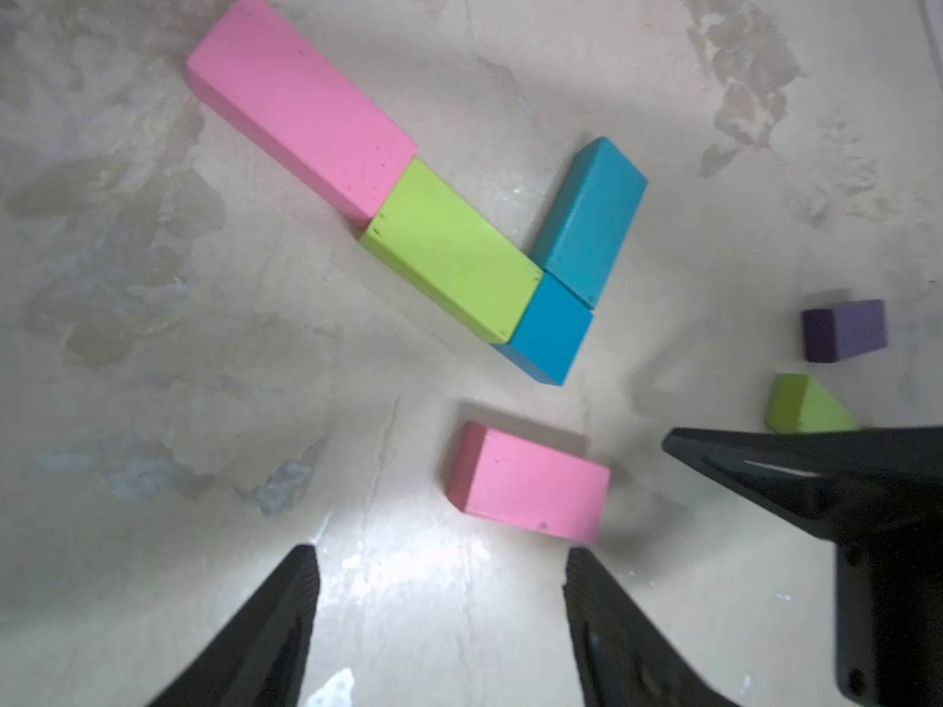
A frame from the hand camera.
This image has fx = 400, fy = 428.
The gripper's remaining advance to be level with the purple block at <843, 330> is 14.1 cm.
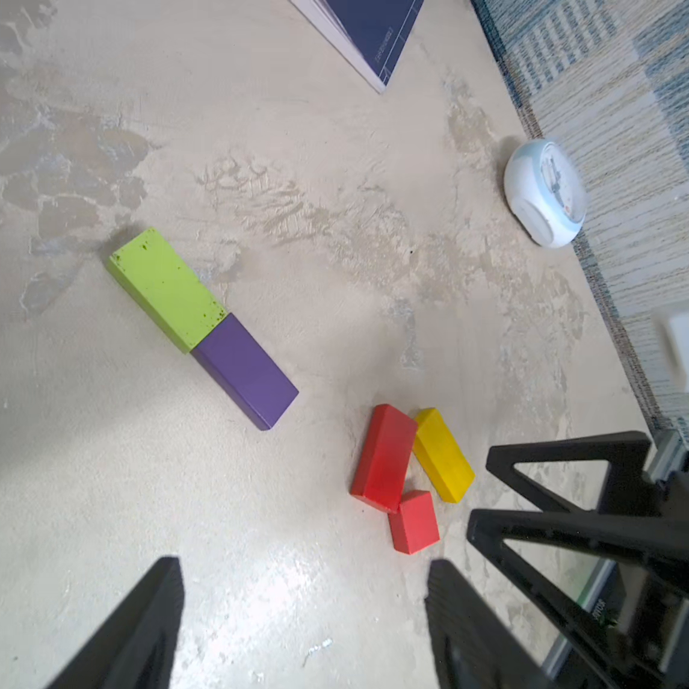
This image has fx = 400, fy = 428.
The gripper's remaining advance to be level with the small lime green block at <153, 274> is 14.5 cm.
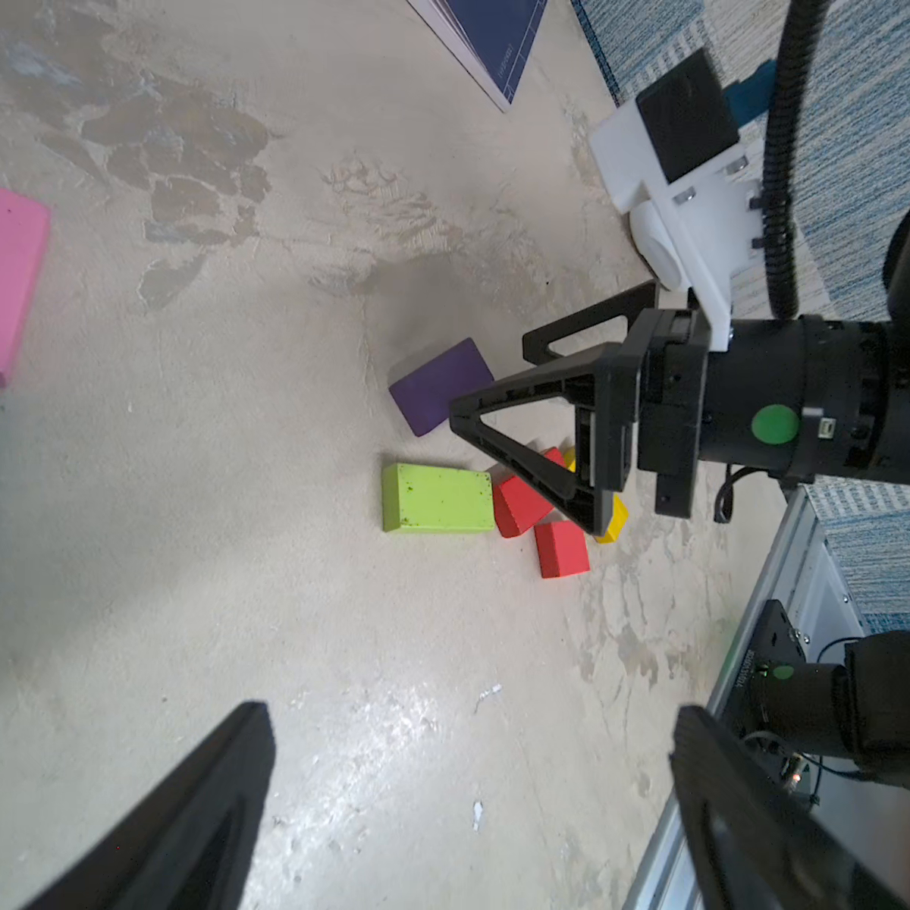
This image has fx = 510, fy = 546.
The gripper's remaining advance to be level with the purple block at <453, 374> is 20.1 cm.
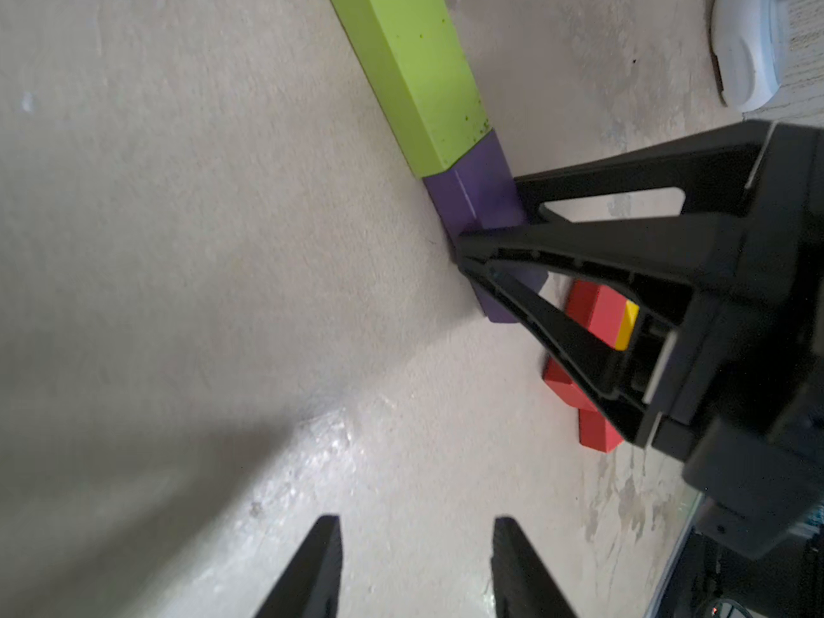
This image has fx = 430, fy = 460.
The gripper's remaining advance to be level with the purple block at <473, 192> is 7.9 cm.
